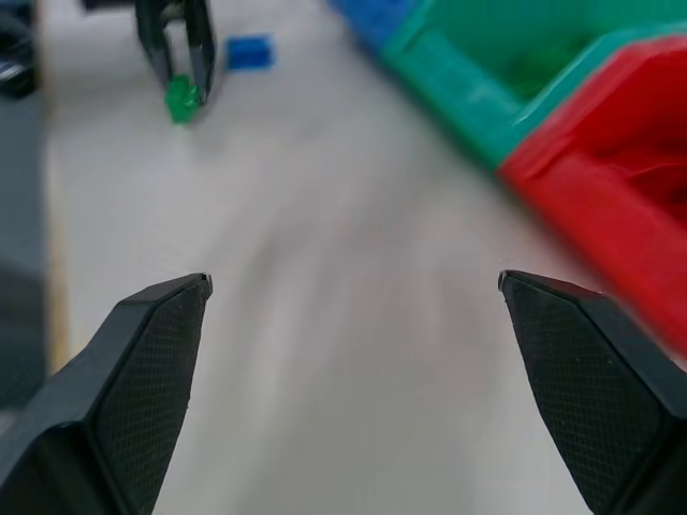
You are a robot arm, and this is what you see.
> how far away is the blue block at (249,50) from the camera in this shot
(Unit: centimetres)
28.2 cm
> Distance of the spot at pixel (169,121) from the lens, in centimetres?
24.7 cm
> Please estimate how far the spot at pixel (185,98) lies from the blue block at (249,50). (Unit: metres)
0.066 m
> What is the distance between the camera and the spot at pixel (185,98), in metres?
0.244 m
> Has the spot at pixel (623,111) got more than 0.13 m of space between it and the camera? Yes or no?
yes
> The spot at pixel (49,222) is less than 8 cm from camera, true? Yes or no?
no
